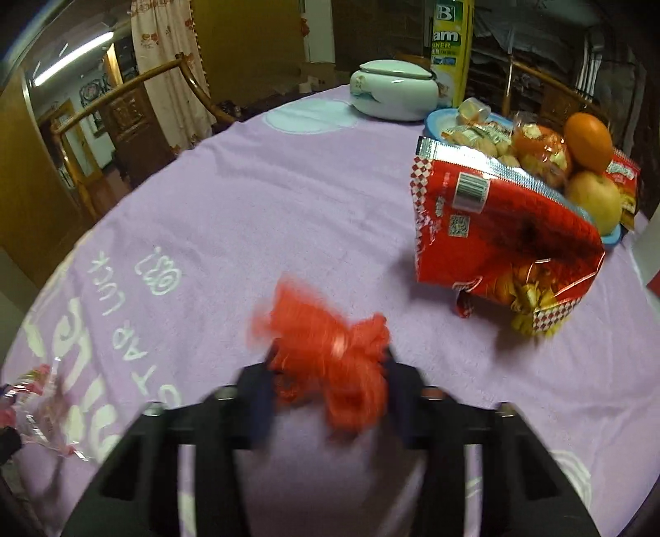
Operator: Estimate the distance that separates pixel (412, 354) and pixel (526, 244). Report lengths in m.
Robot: 0.081
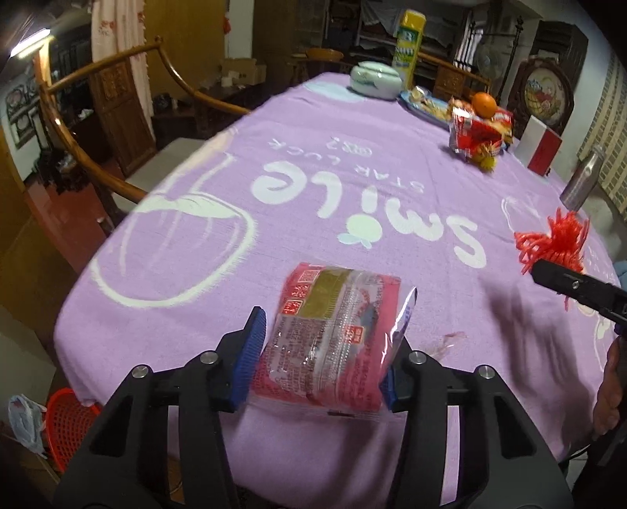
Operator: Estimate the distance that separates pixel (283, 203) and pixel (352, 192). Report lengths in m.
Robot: 0.069
